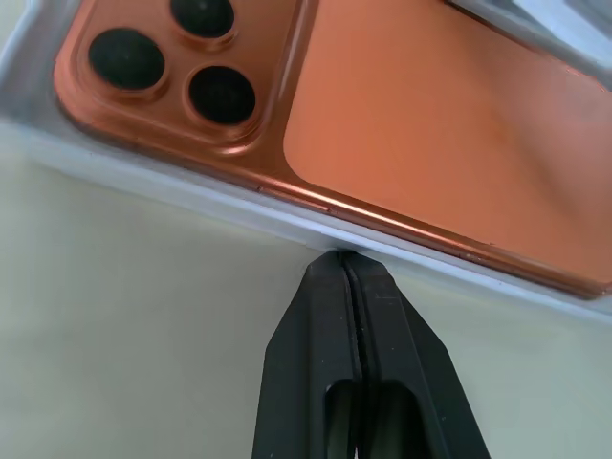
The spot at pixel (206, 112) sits 7.6cm from the camera.
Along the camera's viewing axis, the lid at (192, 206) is 8.8cm out.
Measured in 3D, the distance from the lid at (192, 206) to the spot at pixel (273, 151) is 2.3cm.
